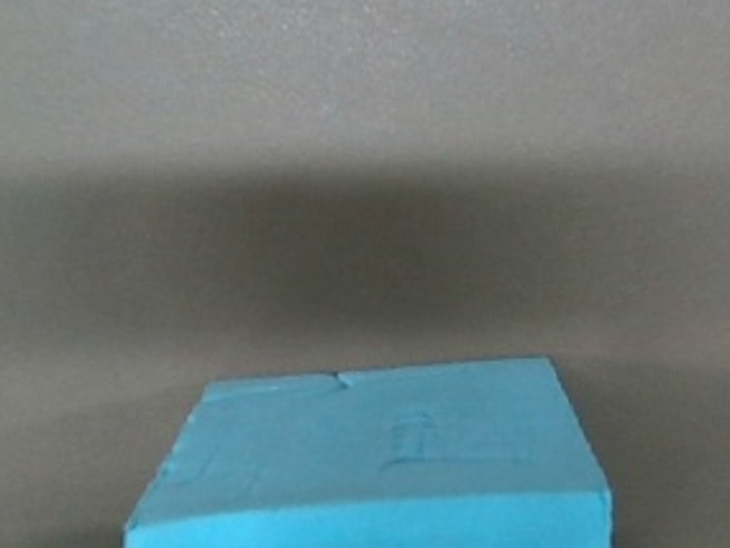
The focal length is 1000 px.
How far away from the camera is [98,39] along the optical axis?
0.168 meters

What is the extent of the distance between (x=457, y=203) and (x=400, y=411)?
0.129 feet

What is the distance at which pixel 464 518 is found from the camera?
126mm

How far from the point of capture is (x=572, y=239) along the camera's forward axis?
0.577 feet

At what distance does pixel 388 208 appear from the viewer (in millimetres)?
174

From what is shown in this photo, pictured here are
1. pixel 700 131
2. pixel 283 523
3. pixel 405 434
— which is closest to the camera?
pixel 283 523

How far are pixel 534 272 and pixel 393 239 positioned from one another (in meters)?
0.026

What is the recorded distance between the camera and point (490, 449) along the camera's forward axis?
0.459 ft

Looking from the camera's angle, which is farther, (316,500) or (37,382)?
(37,382)

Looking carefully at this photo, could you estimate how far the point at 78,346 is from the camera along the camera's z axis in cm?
18.0

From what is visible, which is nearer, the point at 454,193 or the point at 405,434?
the point at 405,434

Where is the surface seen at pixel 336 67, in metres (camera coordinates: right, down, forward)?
(-0.005, -0.035, 0.169)

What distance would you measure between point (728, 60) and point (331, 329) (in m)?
0.085

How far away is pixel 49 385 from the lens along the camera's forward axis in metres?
0.181

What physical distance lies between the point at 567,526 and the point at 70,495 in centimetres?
9.9

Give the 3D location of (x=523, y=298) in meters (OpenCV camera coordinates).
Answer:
(0.029, 0.004, 0.178)

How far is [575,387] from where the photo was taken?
0.596 ft

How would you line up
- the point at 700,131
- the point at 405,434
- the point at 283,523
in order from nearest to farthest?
the point at 283,523, the point at 405,434, the point at 700,131

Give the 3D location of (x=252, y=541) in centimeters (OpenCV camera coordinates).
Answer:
(-1.4, 3.3, 12.6)

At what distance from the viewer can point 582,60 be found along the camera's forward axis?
0.554 ft

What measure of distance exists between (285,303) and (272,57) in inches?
1.69

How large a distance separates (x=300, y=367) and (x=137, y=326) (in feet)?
0.097

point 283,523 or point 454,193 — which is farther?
point 454,193
